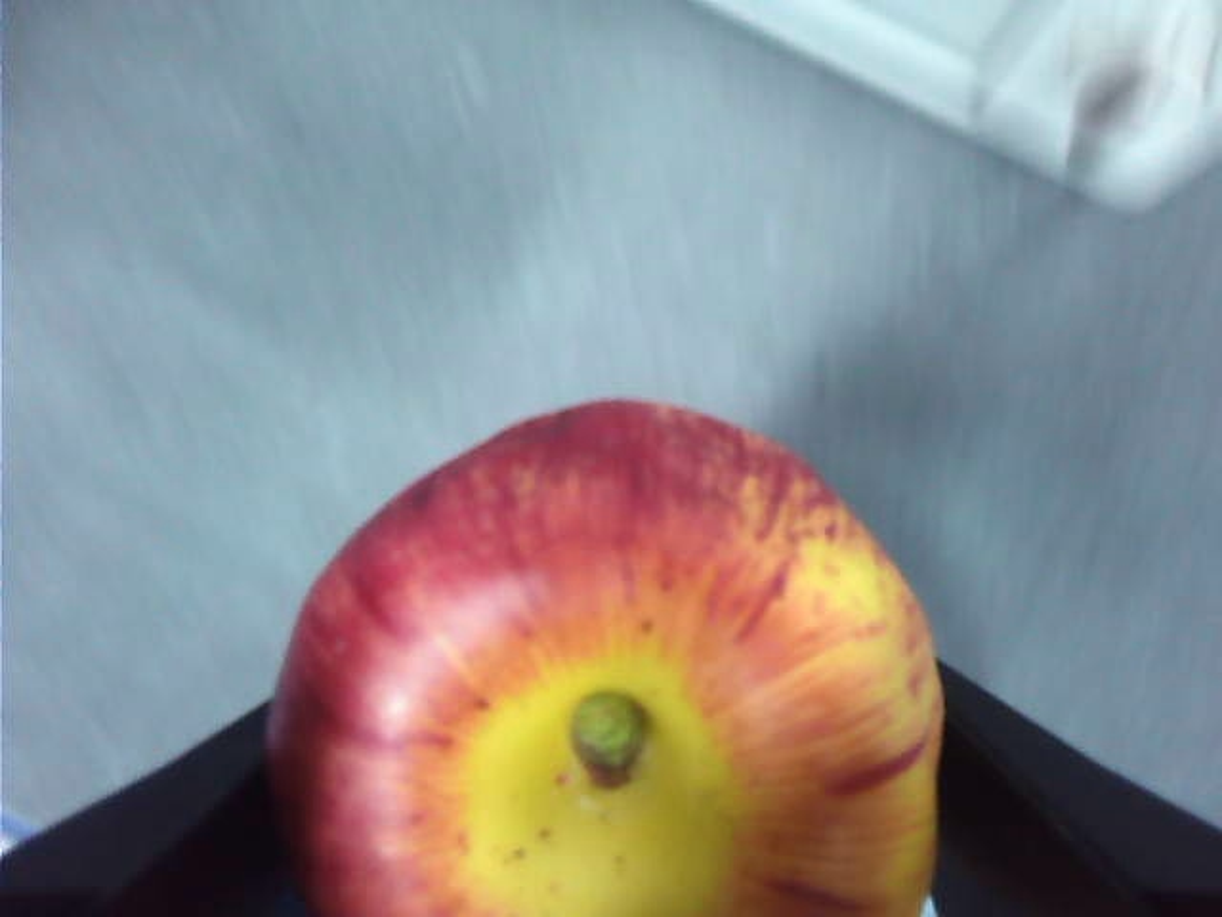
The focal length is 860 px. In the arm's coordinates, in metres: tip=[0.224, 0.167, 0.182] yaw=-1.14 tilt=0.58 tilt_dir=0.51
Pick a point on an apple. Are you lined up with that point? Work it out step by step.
Apple: pixel (611, 667)
Where the gripper would land: (633, 662)
Gap right in the image: about 0.000 m
Gap up in the image: about 0.001 m
Image right, in the arm's axes = (cos(yaw), sin(yaw)) = (cos(-1.14), sin(-1.14)) = (0.418, -0.909)
Image up, in the arm's axes = (-sin(yaw), cos(yaw)) = (0.909, 0.418)
Move = gap right * image right + gap up * image up = 0.000 * (0.418, -0.909) + 0.001 * (0.909, 0.418) = (0.001, 0.000) m
New position = tip + move = (0.224, 0.167) + (0.001, 0.000) = (0.225, 0.167) m
Distance to move = sqrt(0.001^2 + 0.000^2) = 0.001 m
Lined up (within 0.02 m)? 0.001 < 0.02, so yes
